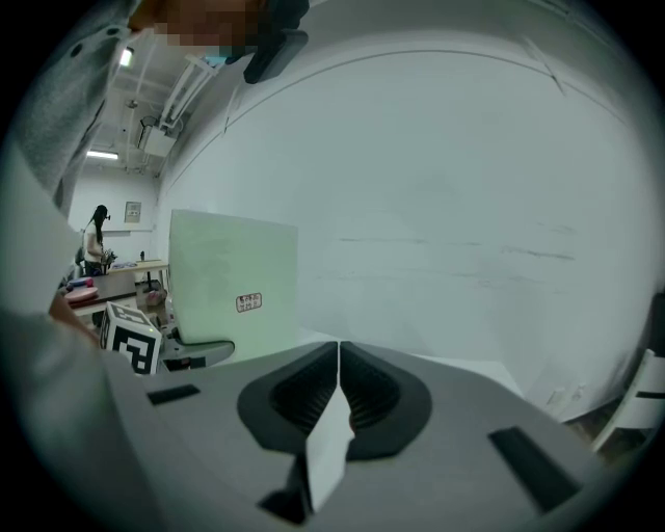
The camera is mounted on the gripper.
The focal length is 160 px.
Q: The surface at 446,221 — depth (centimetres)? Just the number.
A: 47.2
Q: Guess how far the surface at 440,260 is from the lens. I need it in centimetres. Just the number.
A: 49.4
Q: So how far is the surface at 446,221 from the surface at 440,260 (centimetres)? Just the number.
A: 13.7
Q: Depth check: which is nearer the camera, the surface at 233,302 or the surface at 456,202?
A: surface at 233,302
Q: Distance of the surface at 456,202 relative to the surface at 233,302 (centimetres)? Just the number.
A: 69.3
